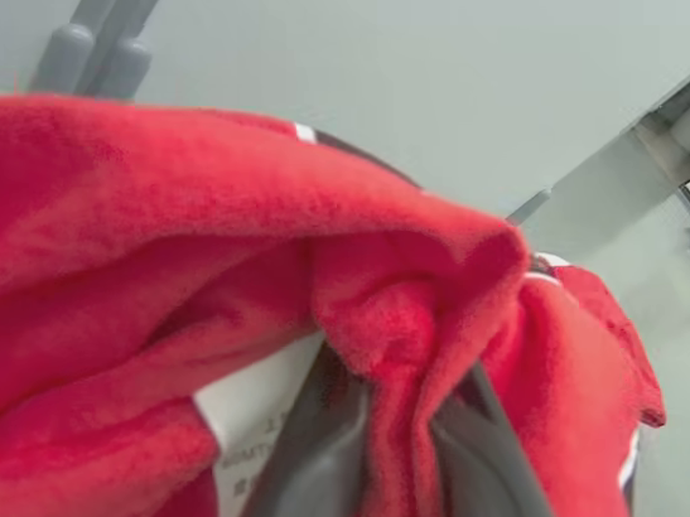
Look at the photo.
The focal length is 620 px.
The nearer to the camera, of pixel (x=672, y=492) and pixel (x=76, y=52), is pixel (x=76, y=52).
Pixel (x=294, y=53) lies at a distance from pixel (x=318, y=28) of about 44 mm.
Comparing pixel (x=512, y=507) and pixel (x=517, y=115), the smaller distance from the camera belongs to pixel (x=512, y=507).
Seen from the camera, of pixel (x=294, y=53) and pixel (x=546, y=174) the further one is pixel (x=546, y=174).
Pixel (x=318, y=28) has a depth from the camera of 766 mm.
